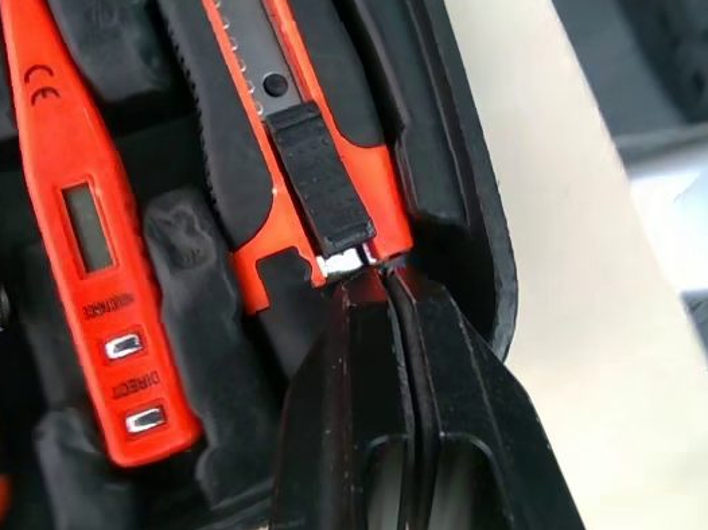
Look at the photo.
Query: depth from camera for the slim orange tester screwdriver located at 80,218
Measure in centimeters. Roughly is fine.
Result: It's about 10cm away.
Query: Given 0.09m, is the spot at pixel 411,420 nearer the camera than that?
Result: Yes.
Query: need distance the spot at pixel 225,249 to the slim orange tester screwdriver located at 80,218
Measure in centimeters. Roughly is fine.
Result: Estimated: 3cm.
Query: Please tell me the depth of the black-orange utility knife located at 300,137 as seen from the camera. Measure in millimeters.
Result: Somewhere near 100mm.
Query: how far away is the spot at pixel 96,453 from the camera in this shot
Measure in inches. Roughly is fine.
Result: Maybe 4in.
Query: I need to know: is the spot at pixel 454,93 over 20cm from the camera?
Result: No.
